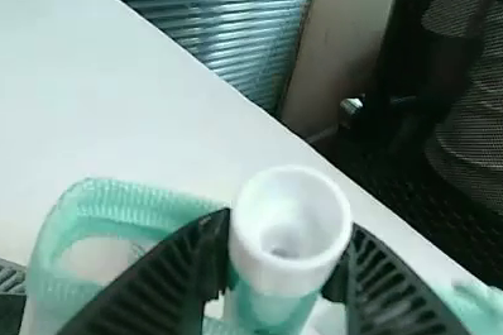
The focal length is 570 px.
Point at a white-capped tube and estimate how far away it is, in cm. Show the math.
Position in the image: (290, 221)
Edges: (230, 224), (330, 274)
Span in the image = √((330 - 230)² + (274 - 224)²) = 112 px
True span ≈ 2.3 cm
Depth = focal length × true span / span in the image = 570 × 2.3 / 112 = 11.7 cm
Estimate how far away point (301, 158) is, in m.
0.475
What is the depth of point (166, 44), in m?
0.520
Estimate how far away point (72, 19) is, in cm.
49.3
